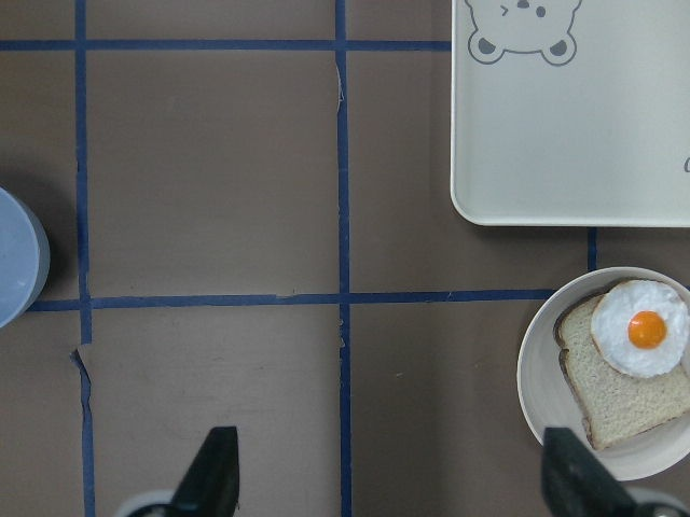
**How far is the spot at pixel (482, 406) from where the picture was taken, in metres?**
0.481

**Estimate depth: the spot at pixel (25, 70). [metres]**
0.459

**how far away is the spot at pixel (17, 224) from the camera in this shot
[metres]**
0.441

